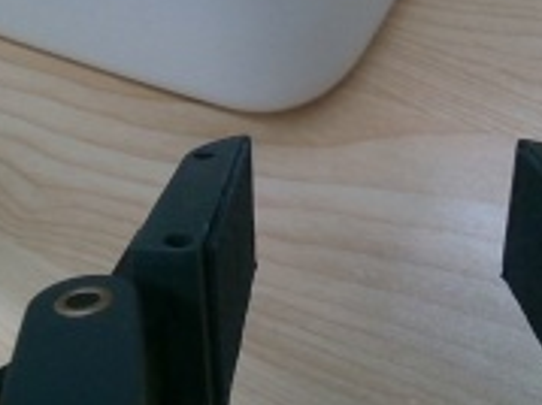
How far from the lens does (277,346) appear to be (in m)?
0.17

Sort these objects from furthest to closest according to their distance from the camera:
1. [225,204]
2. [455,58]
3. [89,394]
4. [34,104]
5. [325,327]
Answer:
[34,104] → [455,58] → [325,327] → [225,204] → [89,394]

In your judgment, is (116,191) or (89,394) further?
(116,191)

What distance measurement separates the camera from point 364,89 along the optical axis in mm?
203

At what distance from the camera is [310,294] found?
177mm

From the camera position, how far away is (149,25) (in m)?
0.17

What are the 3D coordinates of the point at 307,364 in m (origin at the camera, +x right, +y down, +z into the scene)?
(0.010, 0.041, 0.168)

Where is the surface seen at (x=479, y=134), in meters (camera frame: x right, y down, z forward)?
(0.061, -0.020, 0.186)

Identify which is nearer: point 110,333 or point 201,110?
point 110,333

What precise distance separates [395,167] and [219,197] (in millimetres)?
109

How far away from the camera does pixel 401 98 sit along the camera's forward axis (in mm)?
198

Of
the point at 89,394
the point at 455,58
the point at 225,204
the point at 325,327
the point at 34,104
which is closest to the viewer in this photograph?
the point at 89,394

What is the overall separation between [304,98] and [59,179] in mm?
83

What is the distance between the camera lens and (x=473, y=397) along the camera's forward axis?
155 millimetres

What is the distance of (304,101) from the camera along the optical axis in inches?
7.72

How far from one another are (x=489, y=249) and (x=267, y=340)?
0.205ft

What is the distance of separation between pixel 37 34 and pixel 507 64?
150mm

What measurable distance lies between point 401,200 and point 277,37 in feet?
0.18

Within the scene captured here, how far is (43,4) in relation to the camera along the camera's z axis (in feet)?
0.64

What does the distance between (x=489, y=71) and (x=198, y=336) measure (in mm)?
149

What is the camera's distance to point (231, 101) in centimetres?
19.6

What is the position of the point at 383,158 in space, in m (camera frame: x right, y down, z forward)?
(0.033, -0.013, 0.190)

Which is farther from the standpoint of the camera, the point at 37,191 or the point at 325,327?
the point at 37,191
